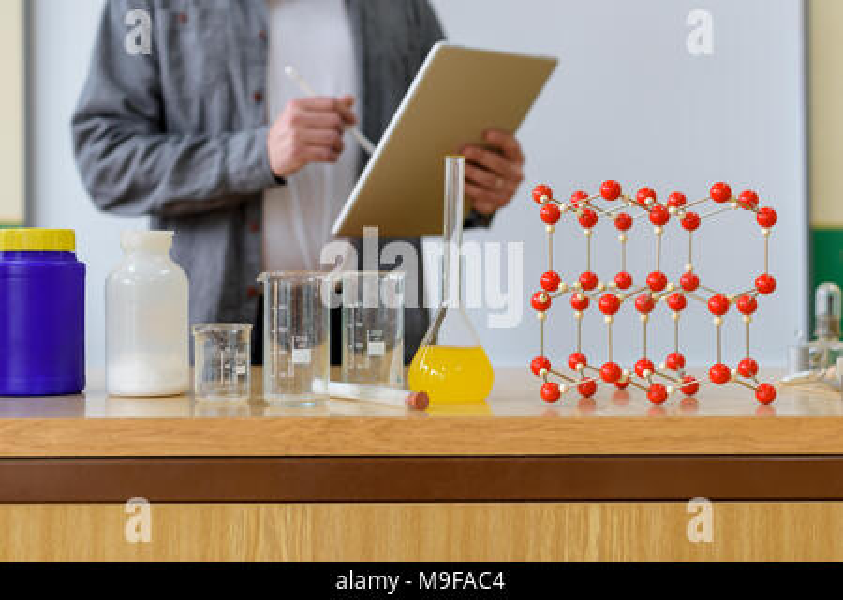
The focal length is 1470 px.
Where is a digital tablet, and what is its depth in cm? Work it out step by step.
Position in the image: (437, 135)
Endpoints: (351, 237), (510, 55)
Size in pixels = sqrt((510 - 351)^2 + (237 - 55)^2) = 242 px
Real size: about 26.2 cm
Depth = focal length * real size / size in pixels = 1470 * 26.2 / 242 = 159.1 cm
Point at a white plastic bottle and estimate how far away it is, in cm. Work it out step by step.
Position in the image: (147, 319)
Endpoints: (147, 231), (147, 396)
Size in pixels = 396 - 231 = 165 px
Real size: about 13.9 cm
Depth = focal length * real size / size in pixels = 1470 * 13.9 / 165 = 123.8 cm
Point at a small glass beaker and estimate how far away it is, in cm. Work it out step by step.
Position in the image: (296, 338)
Endpoints: (296, 272), (296, 405)
Size in pixels = 405 - 272 = 133 px
Real size: about 10.9 cm
Depth = focal length * real size / size in pixels = 1470 * 10.9 / 133 = 120.5 cm
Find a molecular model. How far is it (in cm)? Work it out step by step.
Position in the image: (647, 293)
Endpoints: (532, 195), (774, 389)
Size in pixels = sqrt((774 - 532)^2 + (389 - 195)^2) = 310 px
Real size: about 26.1 cm
Depth = focal length * real size / size in pixels = 1470 * 26.1 / 310 = 123.8 cm
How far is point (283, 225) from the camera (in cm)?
198.3
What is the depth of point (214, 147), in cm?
191.6
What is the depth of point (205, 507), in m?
1.12
